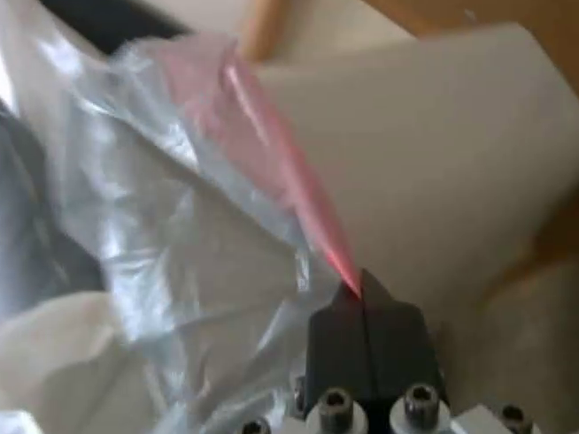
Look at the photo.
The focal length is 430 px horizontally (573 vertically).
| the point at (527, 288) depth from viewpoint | 0.556 metres. |
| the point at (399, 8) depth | 0.314 metres. |
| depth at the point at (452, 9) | 0.335 metres. |
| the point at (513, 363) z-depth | 0.552 metres. |
